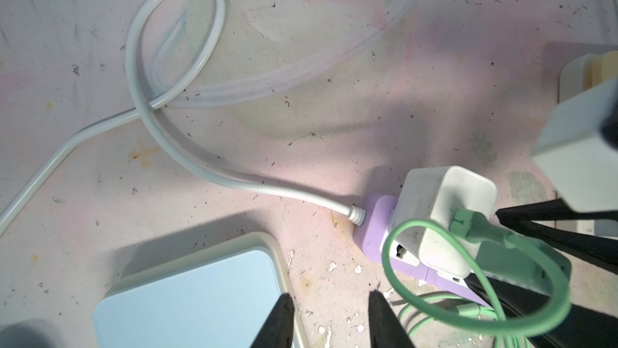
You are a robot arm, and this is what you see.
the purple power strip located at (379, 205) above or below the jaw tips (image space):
Above.
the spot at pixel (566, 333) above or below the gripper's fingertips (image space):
Below.
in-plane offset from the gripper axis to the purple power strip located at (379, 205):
Right 1.5in, down 1.1in.
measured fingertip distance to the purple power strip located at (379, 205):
4.1in.
